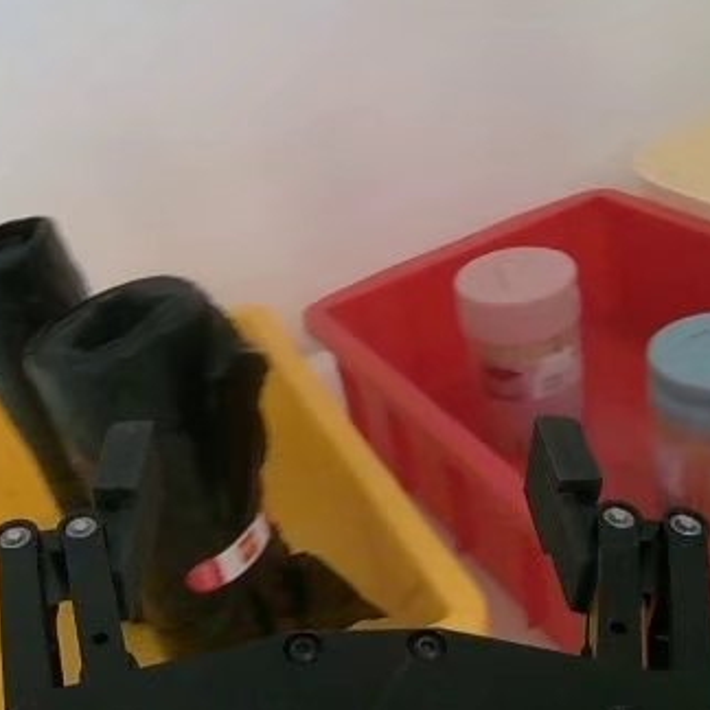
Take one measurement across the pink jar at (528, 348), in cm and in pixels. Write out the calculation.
Actual size ≈ 4.3 cm
Edges: (476, 356), (580, 342)
Apparent size = √((580 − 476)² + (356 − 342)²) = 105 px
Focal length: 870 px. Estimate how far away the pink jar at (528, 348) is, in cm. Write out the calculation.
Depth = focal length × actual size ÷ apparent size = 870 × 4.3 ÷ 105 = 35.6 cm
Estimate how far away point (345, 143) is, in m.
0.477
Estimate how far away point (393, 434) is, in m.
0.362
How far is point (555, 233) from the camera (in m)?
0.443
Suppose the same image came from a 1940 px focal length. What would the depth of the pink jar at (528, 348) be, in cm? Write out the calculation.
Depth = focal length × actual size ÷ apparent size = 1940 × 4.3 ÷ 105 = 79.4 cm
